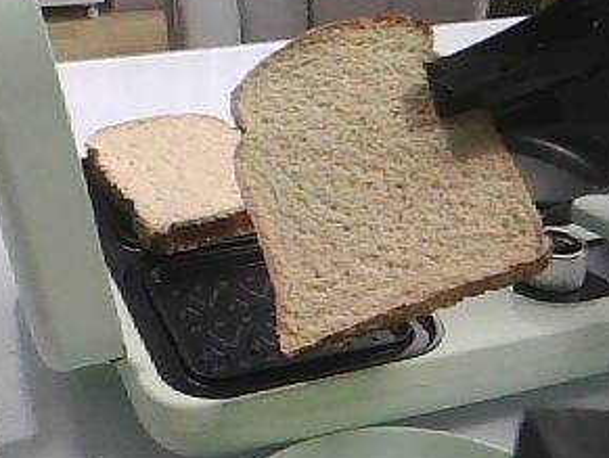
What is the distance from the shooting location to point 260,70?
1.361 ft

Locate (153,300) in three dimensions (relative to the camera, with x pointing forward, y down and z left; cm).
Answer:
(49.1, 3.4, 7.3)

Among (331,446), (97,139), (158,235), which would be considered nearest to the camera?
(331,446)

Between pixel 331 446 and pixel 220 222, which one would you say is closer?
pixel 331 446

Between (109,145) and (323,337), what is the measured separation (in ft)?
0.925

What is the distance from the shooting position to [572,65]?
378 millimetres

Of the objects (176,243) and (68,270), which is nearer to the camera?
(68,270)

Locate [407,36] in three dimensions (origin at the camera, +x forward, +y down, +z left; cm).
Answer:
(40.3, -7.5, -4.0)

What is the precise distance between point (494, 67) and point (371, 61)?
0.050 metres

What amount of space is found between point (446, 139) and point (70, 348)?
0.527ft

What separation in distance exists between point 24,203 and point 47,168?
0.015 meters

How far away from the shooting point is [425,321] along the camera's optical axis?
1.594ft

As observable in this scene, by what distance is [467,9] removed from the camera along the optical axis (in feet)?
4.736

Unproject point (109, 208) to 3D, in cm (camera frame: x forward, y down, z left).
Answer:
(56.3, -1.2, 10.8)

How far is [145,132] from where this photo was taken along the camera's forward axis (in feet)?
2.032

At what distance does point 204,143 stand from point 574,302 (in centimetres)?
23.2

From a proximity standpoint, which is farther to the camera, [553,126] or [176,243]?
[176,243]

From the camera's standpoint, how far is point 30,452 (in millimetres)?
476

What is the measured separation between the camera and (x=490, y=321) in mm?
489

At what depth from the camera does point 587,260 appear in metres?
0.535

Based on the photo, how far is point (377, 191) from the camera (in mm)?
381

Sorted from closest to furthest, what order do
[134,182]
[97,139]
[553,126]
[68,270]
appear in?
[68,270]
[553,126]
[134,182]
[97,139]

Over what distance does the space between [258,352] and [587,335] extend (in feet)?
0.519
